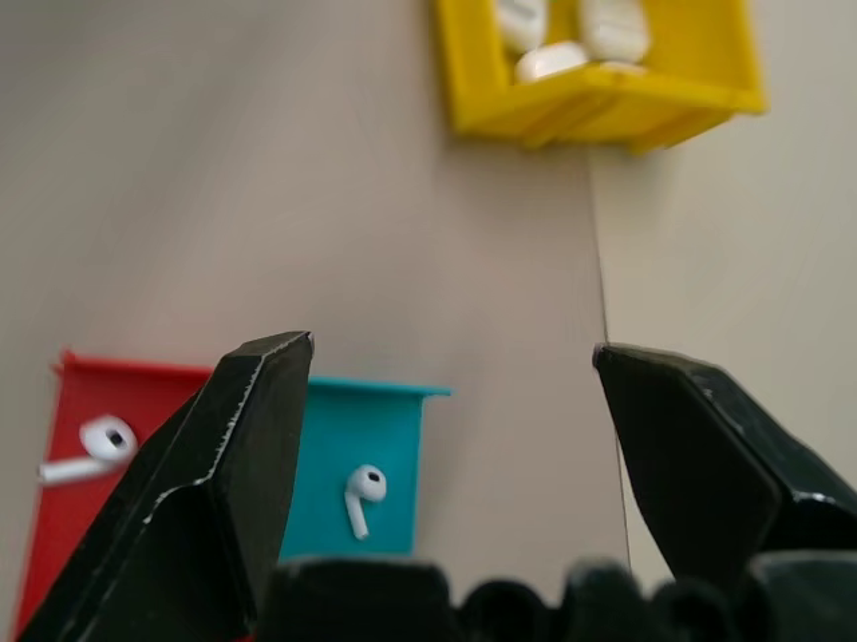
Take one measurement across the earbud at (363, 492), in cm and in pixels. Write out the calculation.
Physical size ≈ 2.6 cm
Endpoints: (350, 523), (375, 467)
Size in pixels = √((375 − 350)² + (523 − 467)²) = 61 px
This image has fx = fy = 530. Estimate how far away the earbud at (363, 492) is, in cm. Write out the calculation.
Depth = focal length × physical size / size in pixels = 530 × 2.6 / 61 = 22.6 cm
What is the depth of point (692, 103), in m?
0.28
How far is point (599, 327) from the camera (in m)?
0.32
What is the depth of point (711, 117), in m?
0.30
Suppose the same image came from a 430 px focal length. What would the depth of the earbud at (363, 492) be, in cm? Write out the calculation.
Depth = focal length × physical size / size in pixels = 430 × 2.6 / 61 = 18.3 cm
